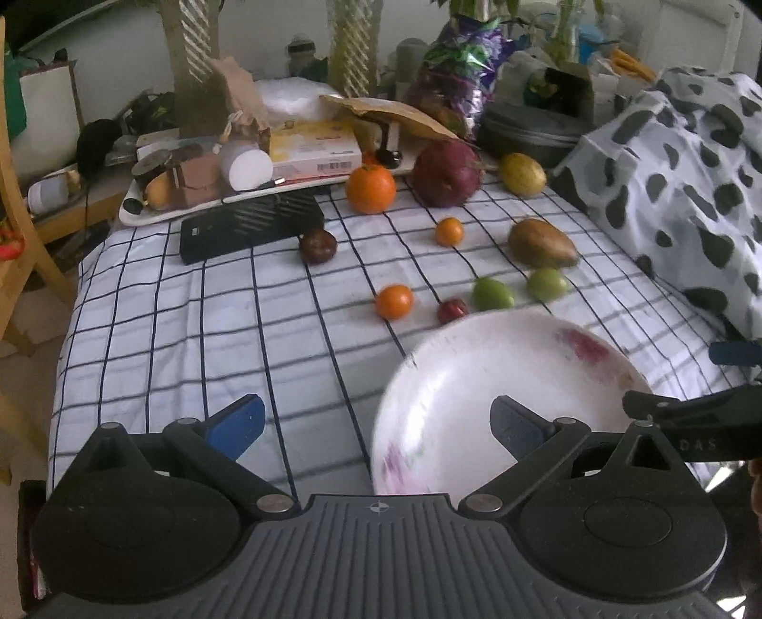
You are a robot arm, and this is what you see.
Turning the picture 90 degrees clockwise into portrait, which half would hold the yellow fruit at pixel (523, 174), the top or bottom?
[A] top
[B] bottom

[B] bottom

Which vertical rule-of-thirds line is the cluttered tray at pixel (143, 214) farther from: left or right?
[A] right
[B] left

[A] right

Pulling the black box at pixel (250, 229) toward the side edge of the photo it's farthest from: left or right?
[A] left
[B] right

[B] right

